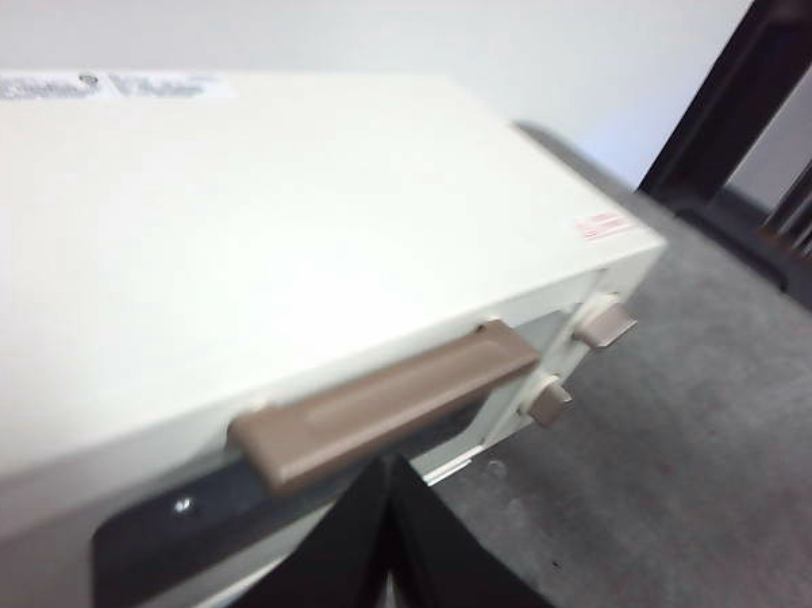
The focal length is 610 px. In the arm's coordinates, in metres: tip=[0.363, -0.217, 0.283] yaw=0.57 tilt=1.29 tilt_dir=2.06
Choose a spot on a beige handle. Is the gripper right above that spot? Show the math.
Beige handle: pixel (296, 442)
Where the gripper would land: (344, 601)
Gap right in the image: about -0.017 m
Gap up in the image: about 0.055 m
Image right, in the arm's axes = (cos(yaw), sin(yaw)) = (cos(0.57), sin(0.57)) = (0.842, 0.540)
Image up, in the arm's axes = (-sin(yaw), cos(yaw)) = (-0.540, 0.842)
Move = gap right * image right + gap up * image up = -0.017 * (0.842, 0.540) + 0.055 * (-0.540, 0.842) = (-0.044, 0.037) m
Target = tip + move = (0.363, -0.217) + (-0.044, 0.037) = (0.319, -0.180) m
Length of the move = sqrt((-0.044)^2 + 0.037^2) = 0.057 m
Lined up (within 0.02 m)? 0.057 >= 0.02, so no
